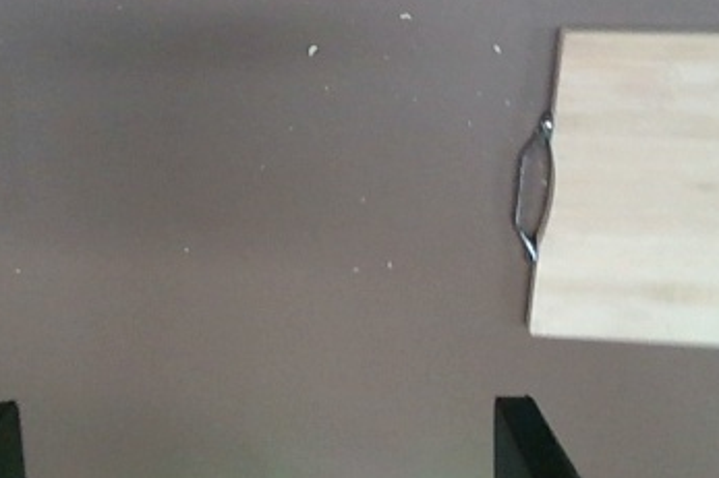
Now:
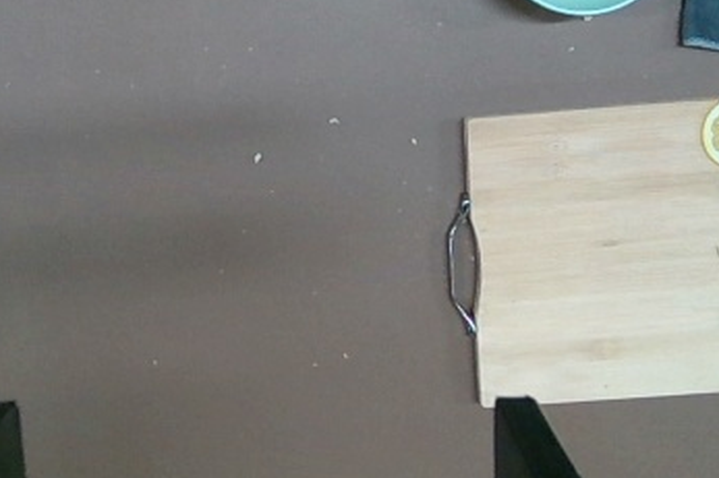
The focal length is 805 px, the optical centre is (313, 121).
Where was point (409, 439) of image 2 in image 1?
[447, 351]
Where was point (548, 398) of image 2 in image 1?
[601, 333]
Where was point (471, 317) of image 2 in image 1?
[533, 244]
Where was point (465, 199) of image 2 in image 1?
[547, 120]
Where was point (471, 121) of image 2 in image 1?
[569, 34]
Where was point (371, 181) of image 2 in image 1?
[442, 88]
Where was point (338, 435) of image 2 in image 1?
[373, 339]
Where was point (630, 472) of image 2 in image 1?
[676, 409]
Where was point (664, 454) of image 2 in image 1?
[716, 396]
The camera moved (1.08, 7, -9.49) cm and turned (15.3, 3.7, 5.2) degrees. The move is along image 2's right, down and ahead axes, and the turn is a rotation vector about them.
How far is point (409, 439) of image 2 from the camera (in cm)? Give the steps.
In image 1: (447, 351)
Lens distortion: small
Without the rotation = (447, 351) rotated by (-15.3, -3.7, -5.2) degrees = (440, 592)
Disparity in y = 592 - 439 = 153 px
Pixels from centre = 592 - 121 = 471 px
Depth = (focal length * move down - pixels from centre * move ahead) / disparity = (805 * 7 - 471 * (-9.49)) / 153 = (5635 - (-4469.79)) / 153 = 10104.79 / 153 = 66.0 cm
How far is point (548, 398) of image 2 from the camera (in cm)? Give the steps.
In image 1: (601, 333)
Lens distortion: small
Without the rotation = (601, 333) rotated by (-15.3, -3.7, -5.2) degrees = (601, 549)
Disparity in y = 549 - 398 = 151 px
Pixels from centre = 549 - 121 = 428 px
Depth = (focal length * move down - pixels from centre * move ahead) / disparity = (805 * 7 - 428 * (-9.49)) / 151 = (5635 - (-4061.72)) / 151 = 9696.72 / 151 = 64.2 cm
